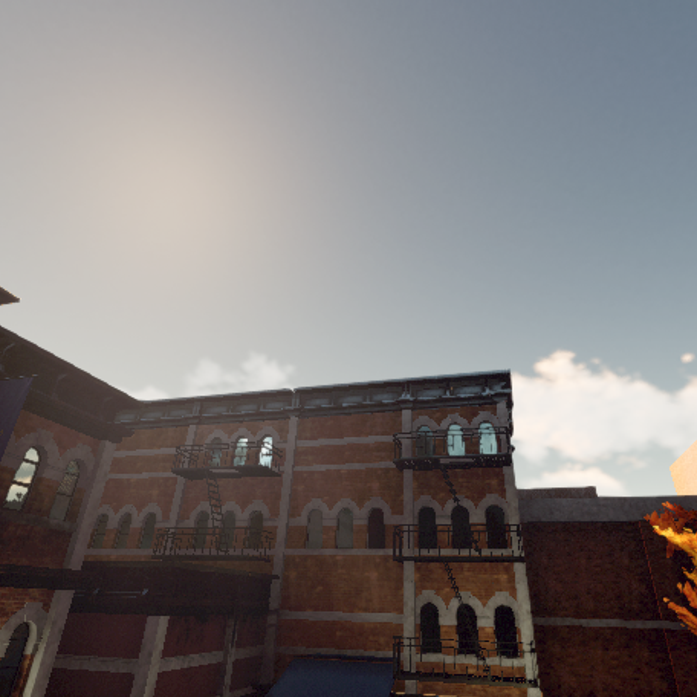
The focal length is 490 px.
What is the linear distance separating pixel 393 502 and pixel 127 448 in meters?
10.5

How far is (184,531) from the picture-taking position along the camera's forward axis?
16.8 meters

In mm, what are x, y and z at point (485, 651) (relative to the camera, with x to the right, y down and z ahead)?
(3517, 7719, 12685)

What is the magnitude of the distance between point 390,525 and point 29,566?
9.09 meters

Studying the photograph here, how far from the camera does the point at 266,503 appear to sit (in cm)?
1633

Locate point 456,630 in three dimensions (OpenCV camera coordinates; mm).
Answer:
(2873, 7418, 13125)

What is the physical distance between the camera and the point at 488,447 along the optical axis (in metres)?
15.1

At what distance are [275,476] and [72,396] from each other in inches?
309

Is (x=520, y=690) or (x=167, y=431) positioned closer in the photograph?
(x=520, y=690)

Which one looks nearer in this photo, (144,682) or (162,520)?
(144,682)

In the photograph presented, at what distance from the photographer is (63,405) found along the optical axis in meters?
9.79

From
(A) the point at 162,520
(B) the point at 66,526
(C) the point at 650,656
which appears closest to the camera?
(B) the point at 66,526

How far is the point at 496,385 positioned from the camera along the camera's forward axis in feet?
51.3

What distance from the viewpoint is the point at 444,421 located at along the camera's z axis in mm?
15681

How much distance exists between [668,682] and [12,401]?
1685 cm

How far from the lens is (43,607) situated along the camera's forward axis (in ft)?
30.7

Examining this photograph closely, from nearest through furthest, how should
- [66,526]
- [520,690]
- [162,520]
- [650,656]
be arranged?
[66,526]
[520,690]
[650,656]
[162,520]

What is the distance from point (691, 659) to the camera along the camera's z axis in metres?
13.0

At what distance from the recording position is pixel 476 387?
15817 mm

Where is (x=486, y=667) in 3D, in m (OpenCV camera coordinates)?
(3.34, 7.61, 11.92)

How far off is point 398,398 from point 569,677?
30.1ft

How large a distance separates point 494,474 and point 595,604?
4.76 meters

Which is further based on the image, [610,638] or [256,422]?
[256,422]
